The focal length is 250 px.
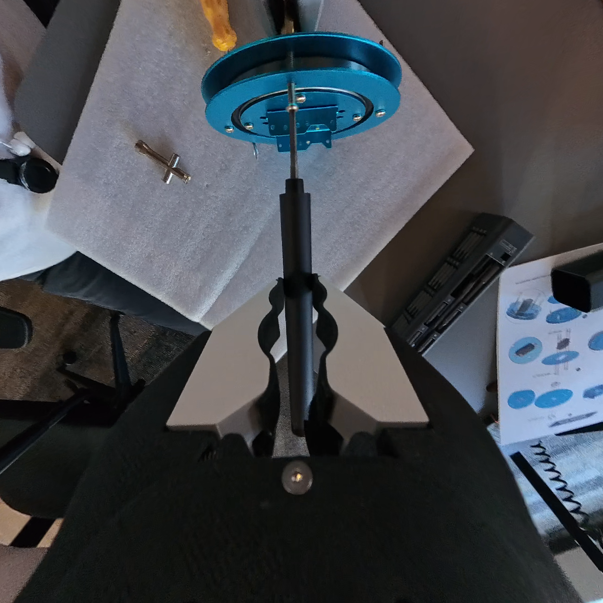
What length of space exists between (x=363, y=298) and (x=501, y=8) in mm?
254

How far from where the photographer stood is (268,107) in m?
0.136

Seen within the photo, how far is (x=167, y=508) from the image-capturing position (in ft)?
0.151

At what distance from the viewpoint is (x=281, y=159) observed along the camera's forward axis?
0.746 ft

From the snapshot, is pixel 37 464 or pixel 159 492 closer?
pixel 159 492

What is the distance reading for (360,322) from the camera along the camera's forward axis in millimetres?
99

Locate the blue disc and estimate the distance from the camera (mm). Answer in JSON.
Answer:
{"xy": [300, 91], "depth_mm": 123}

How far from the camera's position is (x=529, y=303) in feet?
0.990

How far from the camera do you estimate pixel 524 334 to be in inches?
12.55

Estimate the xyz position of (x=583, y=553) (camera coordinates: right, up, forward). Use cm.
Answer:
(212.2, -189.7, 190.2)

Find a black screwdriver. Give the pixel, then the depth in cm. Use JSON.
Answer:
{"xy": [296, 293], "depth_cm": 14.2}

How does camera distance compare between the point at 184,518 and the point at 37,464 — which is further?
the point at 37,464

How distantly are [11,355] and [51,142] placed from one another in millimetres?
1479

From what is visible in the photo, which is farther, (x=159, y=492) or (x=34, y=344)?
(x=34, y=344)

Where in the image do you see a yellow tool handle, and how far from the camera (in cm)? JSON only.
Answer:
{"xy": [218, 26], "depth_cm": 17.7}

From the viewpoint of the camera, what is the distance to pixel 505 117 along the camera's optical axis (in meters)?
0.222

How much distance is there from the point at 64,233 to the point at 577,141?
1.618 feet

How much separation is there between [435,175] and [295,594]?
28.7 cm

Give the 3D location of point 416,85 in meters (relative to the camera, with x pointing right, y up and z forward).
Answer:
(0.095, 0.178, 0.208)

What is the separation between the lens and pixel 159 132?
215 mm
